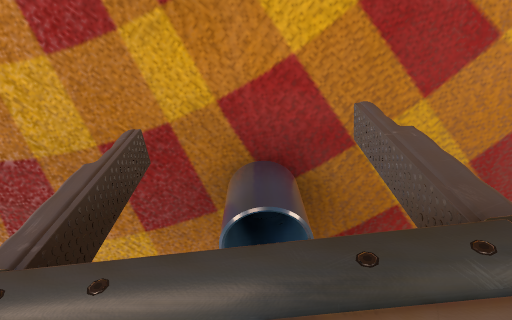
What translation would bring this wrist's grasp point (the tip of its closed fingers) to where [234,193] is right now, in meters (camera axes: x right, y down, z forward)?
(-0.013, 0.043, 0.060)

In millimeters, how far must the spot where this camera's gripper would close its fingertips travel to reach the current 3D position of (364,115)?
69

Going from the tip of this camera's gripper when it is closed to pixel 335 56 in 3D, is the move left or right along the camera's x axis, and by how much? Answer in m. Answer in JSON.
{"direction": "right", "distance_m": 0.067}

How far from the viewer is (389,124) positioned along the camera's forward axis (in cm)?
16.1

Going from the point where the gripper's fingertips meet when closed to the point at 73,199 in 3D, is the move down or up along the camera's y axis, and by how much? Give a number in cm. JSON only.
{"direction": "down", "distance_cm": 3.2}

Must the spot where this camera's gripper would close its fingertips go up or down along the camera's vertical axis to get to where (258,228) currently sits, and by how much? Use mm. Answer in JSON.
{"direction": "down", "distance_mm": 80}

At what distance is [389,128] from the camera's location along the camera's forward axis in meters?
0.157

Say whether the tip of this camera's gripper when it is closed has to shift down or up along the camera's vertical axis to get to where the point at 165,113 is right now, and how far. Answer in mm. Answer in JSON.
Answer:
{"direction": "up", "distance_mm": 23}

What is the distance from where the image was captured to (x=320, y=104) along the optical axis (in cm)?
28.2

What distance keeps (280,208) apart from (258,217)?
0.097 metres

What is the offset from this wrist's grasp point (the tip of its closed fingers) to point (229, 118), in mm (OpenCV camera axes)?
(-18, -19, 79)

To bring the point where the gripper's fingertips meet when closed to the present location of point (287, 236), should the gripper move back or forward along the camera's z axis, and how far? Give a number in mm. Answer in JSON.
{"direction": "forward", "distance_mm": 83}

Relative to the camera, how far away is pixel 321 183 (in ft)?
1.038

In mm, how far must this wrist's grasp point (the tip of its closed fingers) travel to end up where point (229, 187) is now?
96

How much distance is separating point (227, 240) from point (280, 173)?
0.070 m

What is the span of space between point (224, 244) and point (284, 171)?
3.32 inches

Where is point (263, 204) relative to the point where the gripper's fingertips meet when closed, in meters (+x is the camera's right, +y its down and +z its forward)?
(0.010, 0.047, 0.026)

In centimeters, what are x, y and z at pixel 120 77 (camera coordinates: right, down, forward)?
(-10.9, -6.6, 27.0)

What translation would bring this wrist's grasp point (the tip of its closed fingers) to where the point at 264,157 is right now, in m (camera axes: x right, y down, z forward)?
(0.012, 0.014, 0.096)

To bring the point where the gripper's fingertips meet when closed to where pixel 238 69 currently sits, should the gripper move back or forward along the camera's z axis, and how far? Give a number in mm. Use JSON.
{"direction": "forward", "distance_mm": 61}
